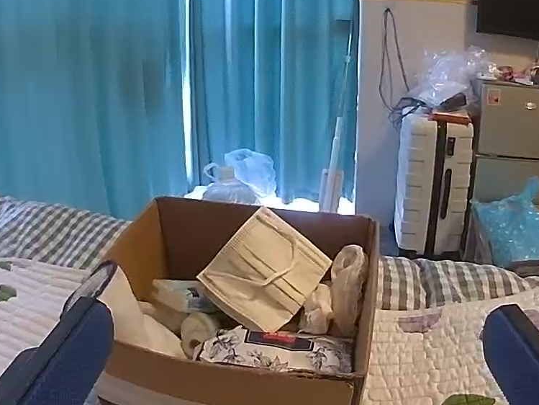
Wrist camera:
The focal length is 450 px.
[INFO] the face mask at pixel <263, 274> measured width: 8.5 centimetres
